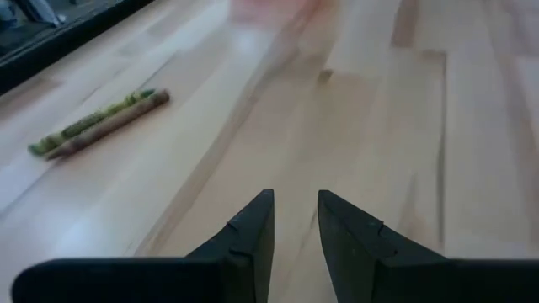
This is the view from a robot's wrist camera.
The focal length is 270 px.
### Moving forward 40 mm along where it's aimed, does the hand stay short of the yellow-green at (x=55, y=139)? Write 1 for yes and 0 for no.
1

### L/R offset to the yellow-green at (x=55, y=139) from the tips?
159 mm to the left

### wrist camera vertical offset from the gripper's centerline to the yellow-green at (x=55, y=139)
2 mm up

